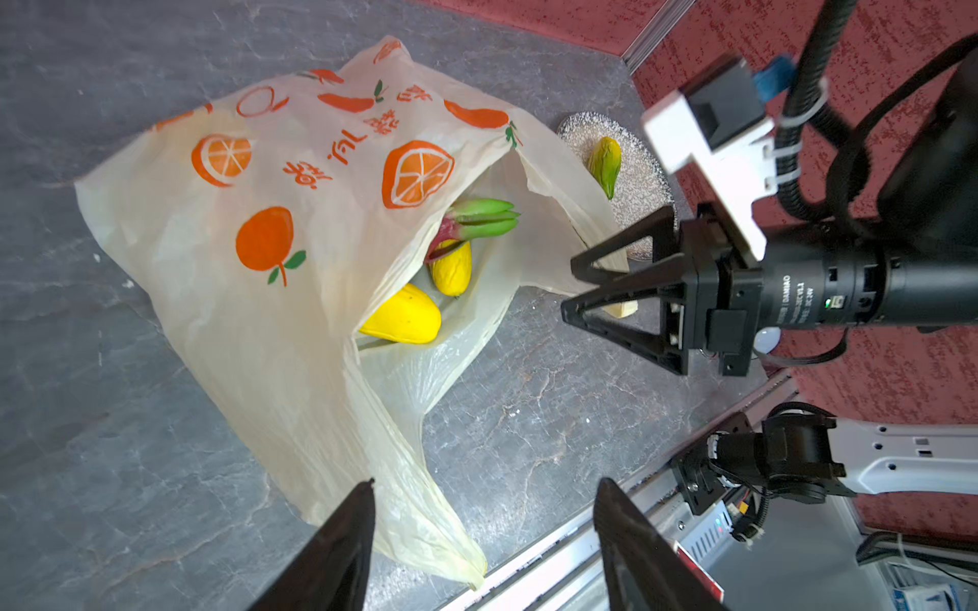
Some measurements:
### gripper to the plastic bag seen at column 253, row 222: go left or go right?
Left.

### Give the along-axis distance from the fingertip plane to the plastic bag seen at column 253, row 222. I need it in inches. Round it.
About 6 in.

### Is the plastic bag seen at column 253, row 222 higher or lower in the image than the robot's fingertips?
Higher.

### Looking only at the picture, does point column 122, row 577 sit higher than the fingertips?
No.

